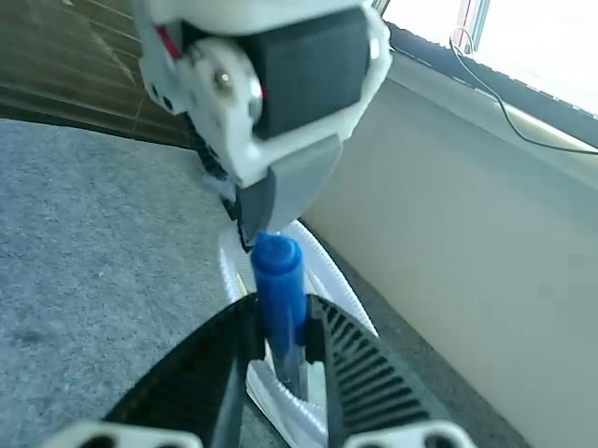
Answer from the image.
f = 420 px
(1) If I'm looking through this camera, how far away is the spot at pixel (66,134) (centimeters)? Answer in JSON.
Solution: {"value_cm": 54.2}
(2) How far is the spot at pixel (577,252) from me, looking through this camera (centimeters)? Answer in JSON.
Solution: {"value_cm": 40.0}
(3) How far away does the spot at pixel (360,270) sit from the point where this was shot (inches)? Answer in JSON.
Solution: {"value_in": 22.9}
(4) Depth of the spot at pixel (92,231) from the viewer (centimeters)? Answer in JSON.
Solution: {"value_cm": 40.0}
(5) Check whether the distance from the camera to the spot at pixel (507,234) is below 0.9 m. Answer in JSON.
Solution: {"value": true}
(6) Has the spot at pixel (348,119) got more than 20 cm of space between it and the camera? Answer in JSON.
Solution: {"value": false}
